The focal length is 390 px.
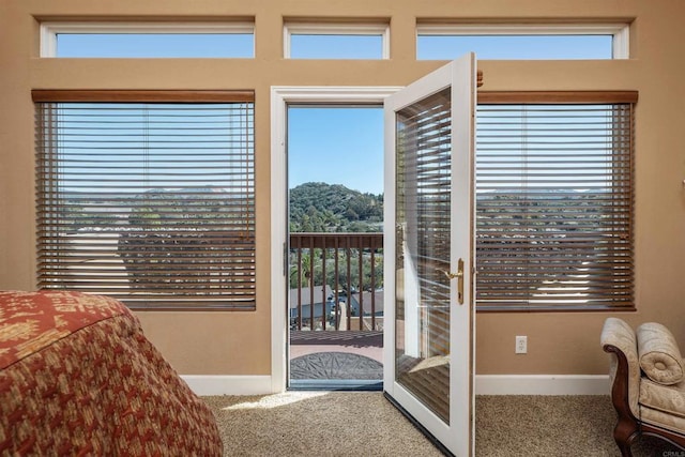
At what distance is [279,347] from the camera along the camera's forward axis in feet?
8.71

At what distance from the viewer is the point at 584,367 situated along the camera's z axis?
266 centimetres

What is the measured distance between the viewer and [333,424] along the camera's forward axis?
91.4 inches

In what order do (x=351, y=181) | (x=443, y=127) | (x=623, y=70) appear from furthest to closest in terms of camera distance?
(x=351, y=181)
(x=623, y=70)
(x=443, y=127)

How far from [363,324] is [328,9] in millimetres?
2886

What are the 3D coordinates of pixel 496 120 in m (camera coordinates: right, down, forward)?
(1.04, -0.74, 2.64)

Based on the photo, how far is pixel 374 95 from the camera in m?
2.62

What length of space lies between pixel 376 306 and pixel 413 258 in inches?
67.7

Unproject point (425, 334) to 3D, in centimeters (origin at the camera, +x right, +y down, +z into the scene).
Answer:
(51, 65, 237)

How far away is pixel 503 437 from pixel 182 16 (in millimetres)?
3315

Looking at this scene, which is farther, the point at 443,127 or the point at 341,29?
the point at 341,29

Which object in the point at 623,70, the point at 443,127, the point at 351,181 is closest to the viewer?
the point at 443,127

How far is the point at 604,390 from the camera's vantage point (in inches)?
104

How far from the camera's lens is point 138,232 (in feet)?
8.75

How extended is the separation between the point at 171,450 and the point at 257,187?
1.91m

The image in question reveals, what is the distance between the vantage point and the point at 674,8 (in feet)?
8.46

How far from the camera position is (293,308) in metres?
4.05

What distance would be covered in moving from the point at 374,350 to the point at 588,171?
2233 mm

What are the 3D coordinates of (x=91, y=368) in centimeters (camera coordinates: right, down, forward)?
(-55, 31, 86)

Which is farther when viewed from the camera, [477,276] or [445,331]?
[477,276]

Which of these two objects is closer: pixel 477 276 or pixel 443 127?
pixel 443 127

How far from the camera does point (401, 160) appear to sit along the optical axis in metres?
2.53

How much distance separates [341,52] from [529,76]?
4.21 ft
